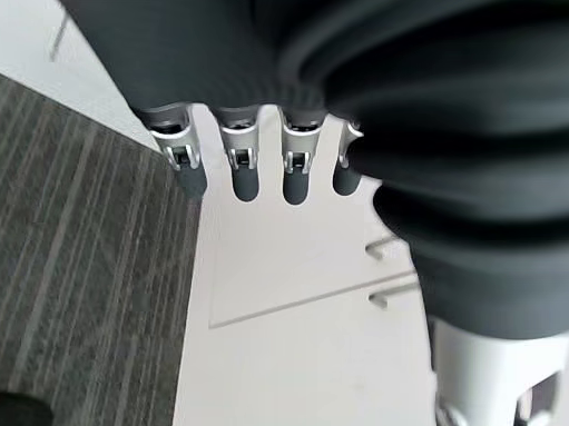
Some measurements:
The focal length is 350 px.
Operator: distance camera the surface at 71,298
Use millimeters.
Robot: 600 millimeters
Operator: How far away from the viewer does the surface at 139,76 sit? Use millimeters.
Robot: 80 millimeters
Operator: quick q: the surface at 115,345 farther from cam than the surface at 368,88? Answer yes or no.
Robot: yes
